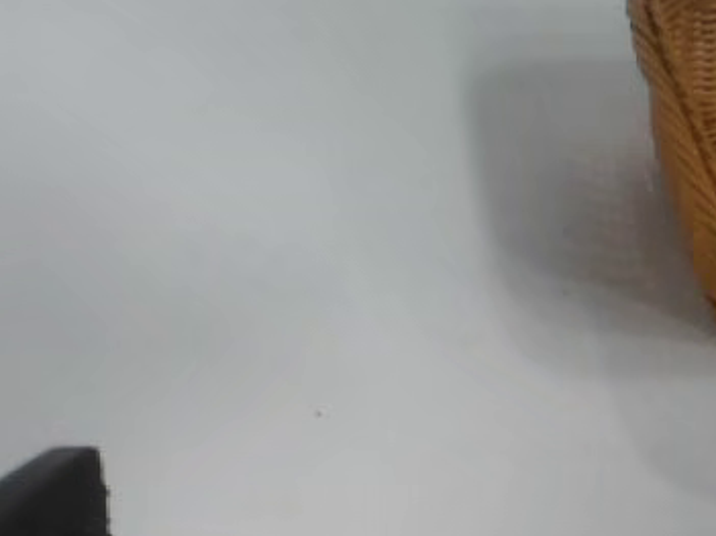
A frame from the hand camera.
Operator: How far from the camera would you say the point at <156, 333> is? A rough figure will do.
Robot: 46 cm
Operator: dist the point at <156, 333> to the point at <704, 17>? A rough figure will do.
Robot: 29 cm
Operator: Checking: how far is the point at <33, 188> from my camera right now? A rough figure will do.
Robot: 51 cm
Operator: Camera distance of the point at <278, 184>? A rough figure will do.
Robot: 51 cm
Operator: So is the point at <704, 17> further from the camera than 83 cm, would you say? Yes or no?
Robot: no
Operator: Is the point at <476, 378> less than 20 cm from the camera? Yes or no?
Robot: no
